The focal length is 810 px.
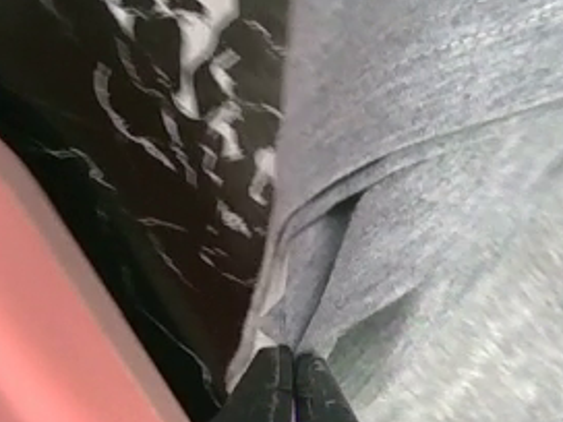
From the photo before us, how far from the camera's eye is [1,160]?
0.893 ft

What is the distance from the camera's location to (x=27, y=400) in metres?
0.306

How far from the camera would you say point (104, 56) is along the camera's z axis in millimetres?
272

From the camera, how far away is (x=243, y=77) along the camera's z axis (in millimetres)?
265

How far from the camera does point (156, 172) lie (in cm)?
28.6

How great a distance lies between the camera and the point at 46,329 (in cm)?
28.9

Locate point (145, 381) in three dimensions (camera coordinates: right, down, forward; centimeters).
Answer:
(-5.0, 6.3, 29.5)

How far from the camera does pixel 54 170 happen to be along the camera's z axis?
0.295m

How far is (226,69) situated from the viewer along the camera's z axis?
0.264 m

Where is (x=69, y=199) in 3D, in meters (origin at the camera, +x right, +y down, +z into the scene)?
(-0.077, -0.004, 0.299)

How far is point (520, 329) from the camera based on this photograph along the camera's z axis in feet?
0.860

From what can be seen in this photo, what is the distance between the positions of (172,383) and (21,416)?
5.9 centimetres

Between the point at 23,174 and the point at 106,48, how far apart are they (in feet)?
0.168

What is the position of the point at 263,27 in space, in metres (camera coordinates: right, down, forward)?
(-0.005, -0.057, 0.256)

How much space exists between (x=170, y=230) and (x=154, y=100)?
0.049 metres

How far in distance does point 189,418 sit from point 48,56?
6.04 inches
